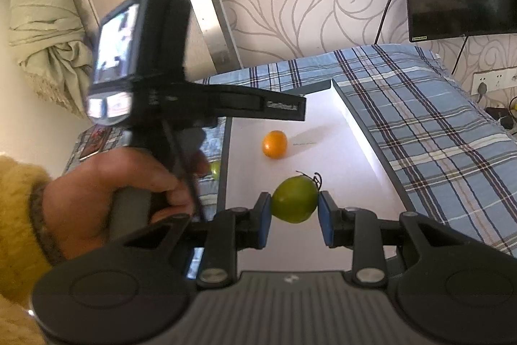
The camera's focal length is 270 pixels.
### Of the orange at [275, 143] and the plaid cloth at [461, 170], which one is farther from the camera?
the orange

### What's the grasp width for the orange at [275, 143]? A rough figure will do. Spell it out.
thirty-four millimetres

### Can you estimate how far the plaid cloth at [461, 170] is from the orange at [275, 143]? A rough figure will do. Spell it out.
two hundred thirty-five millimetres

